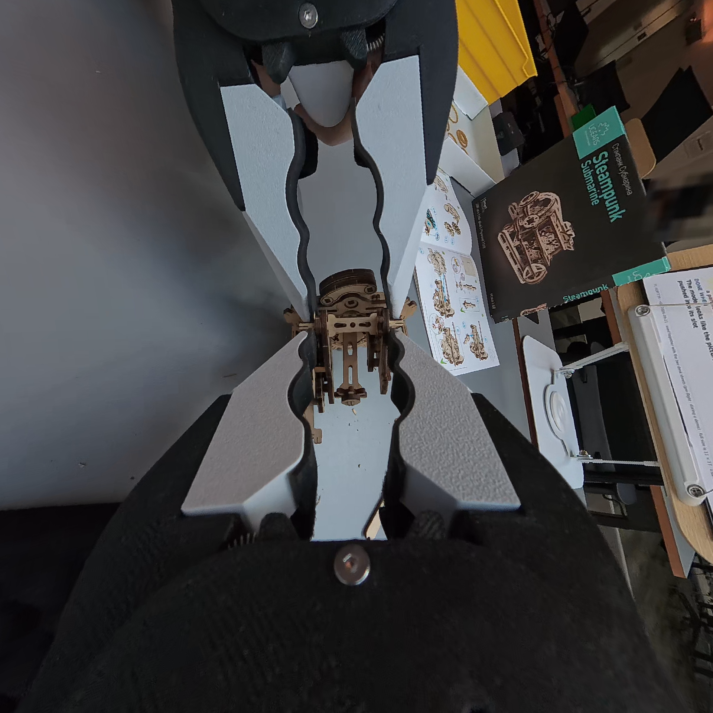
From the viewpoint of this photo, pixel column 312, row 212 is 24 centimeters away.
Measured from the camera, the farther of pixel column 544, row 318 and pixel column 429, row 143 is pixel column 544, row 318.
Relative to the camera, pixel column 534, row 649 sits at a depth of 4 centimeters.
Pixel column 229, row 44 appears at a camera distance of 10 centimeters.
